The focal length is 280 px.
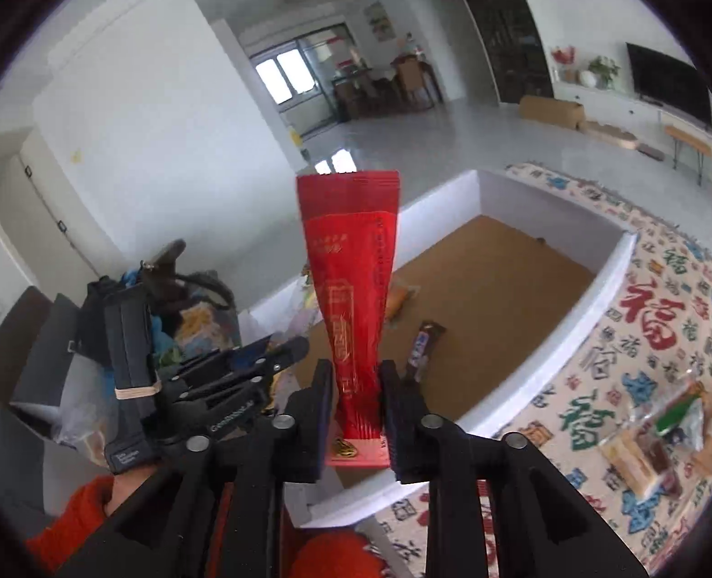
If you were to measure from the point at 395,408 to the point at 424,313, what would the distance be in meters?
0.32

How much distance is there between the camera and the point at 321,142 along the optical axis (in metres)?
3.94

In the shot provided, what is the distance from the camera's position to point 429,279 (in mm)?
435

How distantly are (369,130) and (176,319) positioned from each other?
11.926ft

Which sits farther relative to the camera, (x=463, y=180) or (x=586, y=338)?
(x=463, y=180)

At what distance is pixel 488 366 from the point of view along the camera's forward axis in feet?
0.99

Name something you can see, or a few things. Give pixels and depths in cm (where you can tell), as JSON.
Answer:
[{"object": "red snack packet", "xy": [351, 286], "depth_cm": 9.5}, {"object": "patterned cloth", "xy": [626, 322]}]

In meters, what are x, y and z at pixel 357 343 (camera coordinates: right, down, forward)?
(0.001, 0.020, 0.101)

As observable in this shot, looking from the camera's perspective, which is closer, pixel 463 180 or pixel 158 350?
pixel 463 180

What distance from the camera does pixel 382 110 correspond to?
3.80 metres

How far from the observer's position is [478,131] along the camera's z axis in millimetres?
2221

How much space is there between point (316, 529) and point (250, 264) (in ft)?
6.18

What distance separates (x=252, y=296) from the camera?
63.18 inches

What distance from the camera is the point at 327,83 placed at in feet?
13.88

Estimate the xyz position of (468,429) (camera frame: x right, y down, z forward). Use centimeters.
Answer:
(8.5, 10.5, 18.0)

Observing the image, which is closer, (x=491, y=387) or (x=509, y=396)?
(x=509, y=396)

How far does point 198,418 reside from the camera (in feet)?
0.44

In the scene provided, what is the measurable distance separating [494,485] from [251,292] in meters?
1.73
